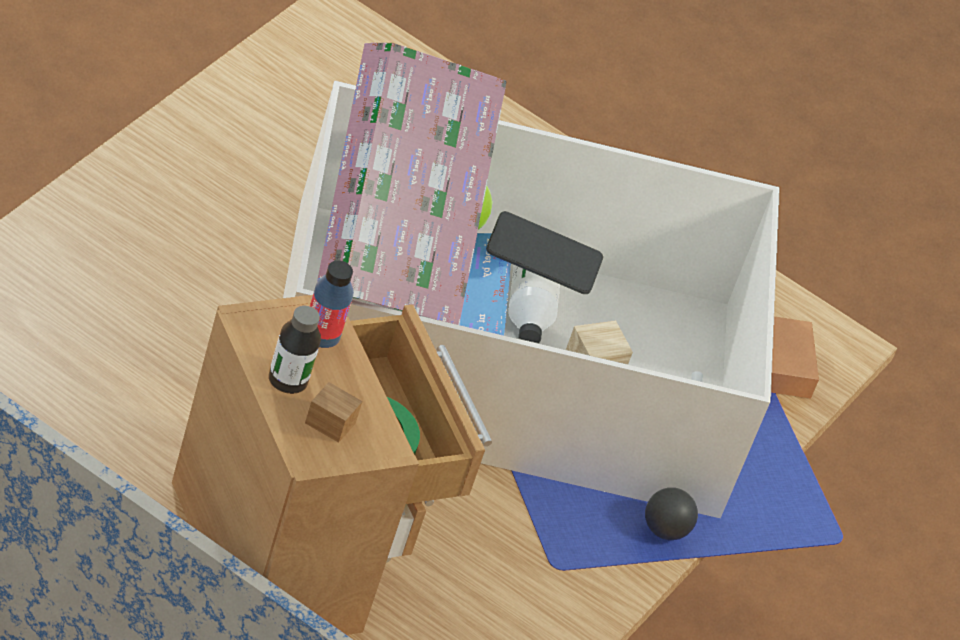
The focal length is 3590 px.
Depth of point x=788, y=73 from the viewer in m?
=> 6.28
Depth of the bottle at pixel x=333, y=301 from the viewer in m?
=> 4.14
Depth of the ball at pixel x=671, y=513 from the viewer in m?
=> 4.49
Depth of the box at pixel x=413, y=180 from the viewer in m?
=> 4.40
Depth of point x=87, y=485 from the viewer in m?
=> 4.21
